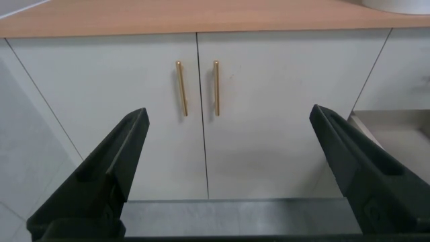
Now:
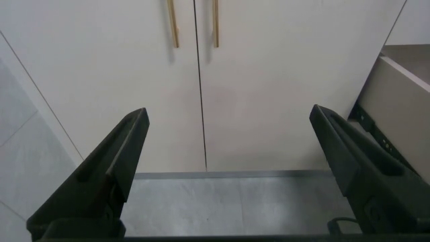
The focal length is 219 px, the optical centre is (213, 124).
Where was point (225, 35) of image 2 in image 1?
[224, 104]
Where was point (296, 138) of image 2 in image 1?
[285, 174]
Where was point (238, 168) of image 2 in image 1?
[235, 196]
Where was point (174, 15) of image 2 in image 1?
[184, 93]
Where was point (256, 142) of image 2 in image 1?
[251, 177]
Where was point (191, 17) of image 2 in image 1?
[197, 92]
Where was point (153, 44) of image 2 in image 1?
[166, 110]
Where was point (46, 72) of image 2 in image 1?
[77, 128]
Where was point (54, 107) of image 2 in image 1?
[81, 151]
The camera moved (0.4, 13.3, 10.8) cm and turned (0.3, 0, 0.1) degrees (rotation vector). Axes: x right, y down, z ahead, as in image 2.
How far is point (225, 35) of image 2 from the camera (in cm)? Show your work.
Match in image 1: (224, 104)
Lens distortion: small
With the camera's turn undone = (224, 104) rotated by (-0.3, 0, -0.1) degrees = (224, 105)
Parallax in y = 105 - 35 = 70 px
Pixels from centre = 105 - 124 = -19 px
Depth = (focal length * move down - pixels from centre * move ahead) / parallax = (219 * 13.3 - (-19) * 10.8) / 70 = (2912.7 - (-205.2)) / 70 = 3117.9 / 70 = 44.5 cm
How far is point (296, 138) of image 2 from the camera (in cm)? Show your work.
Match in image 1: (285, 174)
Lens distortion: small
With the camera's turn undone = (285, 174) rotated by (-0.3, 0, -0.1) degrees = (285, 175)
Parallax in y = 175 - 138 = 37 px
Pixels from centre = 175 - 124 = 51 px
Depth = (focal length * move down - pixels from centre * move ahead) / parallax = (219 * 13.3 - 51 * 10.8) / 37 = (2912.7 - 550.8) / 37 = 2361.9 / 37 = 63.8 cm
